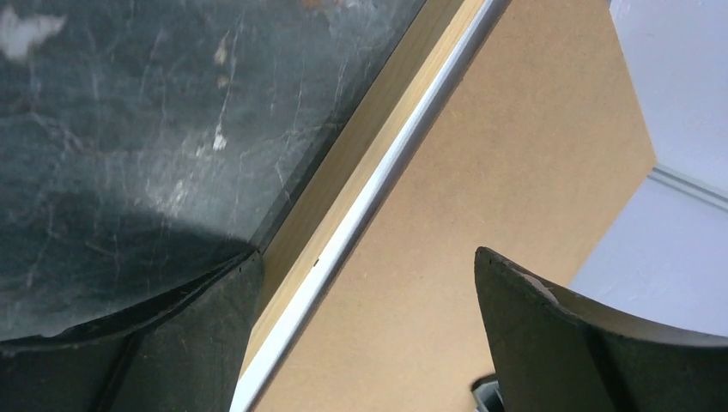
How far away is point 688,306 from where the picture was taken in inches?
30.03

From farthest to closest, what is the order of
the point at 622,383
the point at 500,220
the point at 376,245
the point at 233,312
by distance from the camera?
1. the point at 500,220
2. the point at 376,245
3. the point at 233,312
4. the point at 622,383

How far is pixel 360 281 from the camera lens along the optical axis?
0.199m

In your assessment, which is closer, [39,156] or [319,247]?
[39,156]

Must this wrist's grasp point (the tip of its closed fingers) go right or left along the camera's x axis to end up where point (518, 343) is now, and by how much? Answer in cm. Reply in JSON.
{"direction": "right", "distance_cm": 4.3}

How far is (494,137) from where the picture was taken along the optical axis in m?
0.213

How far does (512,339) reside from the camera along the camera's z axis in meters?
0.106

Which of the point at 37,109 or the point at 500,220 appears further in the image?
the point at 500,220

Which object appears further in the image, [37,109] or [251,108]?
[251,108]

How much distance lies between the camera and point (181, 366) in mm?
86

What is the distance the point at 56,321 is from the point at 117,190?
0.040m

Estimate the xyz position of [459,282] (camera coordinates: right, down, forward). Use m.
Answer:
(0.064, 0.054, 0.263)

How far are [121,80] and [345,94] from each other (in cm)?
7.8

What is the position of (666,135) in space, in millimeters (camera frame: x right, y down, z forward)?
(551, -134, 682)

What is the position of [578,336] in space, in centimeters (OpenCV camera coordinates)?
(4.1, 2.5, 7.3)

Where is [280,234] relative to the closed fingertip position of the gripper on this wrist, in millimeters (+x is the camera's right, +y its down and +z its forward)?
(-35, -7, 3)

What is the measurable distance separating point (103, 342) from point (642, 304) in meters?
0.988

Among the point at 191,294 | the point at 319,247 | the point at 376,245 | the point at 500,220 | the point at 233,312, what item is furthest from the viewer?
the point at 500,220

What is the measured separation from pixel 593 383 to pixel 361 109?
11.8 cm

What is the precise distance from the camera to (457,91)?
0.576 feet

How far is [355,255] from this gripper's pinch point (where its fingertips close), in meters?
0.040

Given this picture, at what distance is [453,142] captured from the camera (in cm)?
19.4

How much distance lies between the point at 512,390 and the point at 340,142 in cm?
10.6

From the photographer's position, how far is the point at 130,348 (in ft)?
0.221

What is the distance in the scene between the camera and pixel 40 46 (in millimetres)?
67

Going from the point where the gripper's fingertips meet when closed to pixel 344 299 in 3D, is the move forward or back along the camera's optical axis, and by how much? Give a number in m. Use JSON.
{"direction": "forward", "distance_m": 0.049}

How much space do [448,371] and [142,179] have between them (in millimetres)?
300
